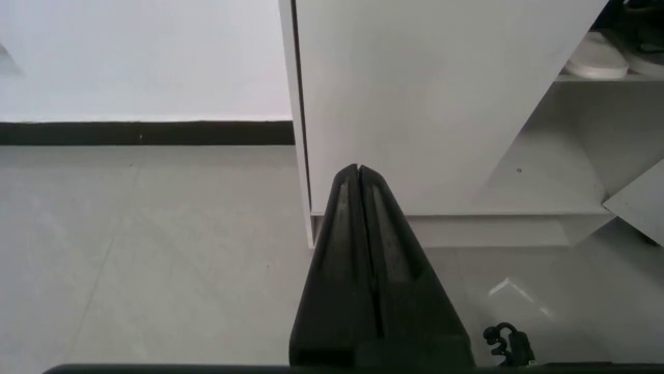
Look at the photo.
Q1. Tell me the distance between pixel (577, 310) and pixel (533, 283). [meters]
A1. About 0.076 meters.

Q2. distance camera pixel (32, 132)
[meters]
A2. About 0.687 meters.

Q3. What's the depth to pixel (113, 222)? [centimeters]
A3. About 63.2 centimeters.

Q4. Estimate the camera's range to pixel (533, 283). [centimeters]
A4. About 58.5 centimeters.

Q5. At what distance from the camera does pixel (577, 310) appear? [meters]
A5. About 0.559 meters.

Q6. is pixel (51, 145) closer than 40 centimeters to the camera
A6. Nope.

